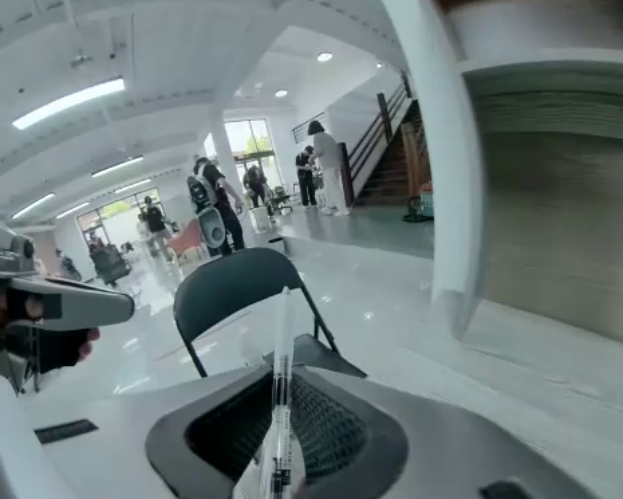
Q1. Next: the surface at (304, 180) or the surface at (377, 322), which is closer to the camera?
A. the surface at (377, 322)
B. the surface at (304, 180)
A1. A

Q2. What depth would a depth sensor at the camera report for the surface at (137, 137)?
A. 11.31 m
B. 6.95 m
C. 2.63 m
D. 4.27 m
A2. C

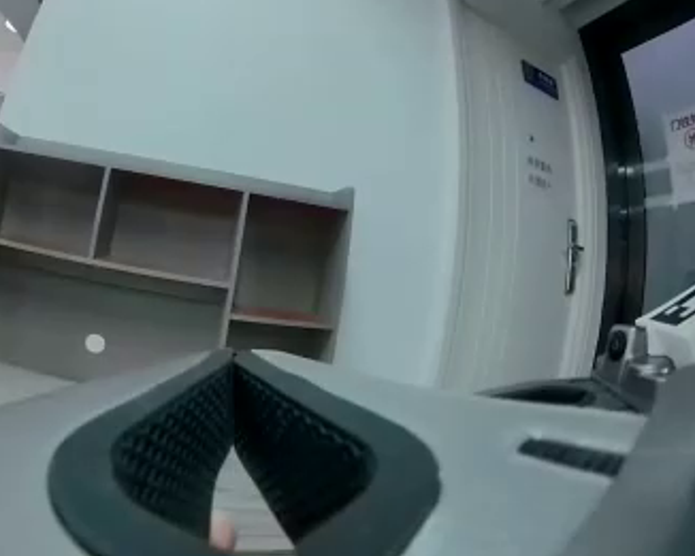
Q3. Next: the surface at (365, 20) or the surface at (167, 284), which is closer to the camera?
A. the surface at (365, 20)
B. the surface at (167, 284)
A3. B

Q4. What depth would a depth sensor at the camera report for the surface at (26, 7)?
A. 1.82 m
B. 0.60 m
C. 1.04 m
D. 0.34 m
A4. C

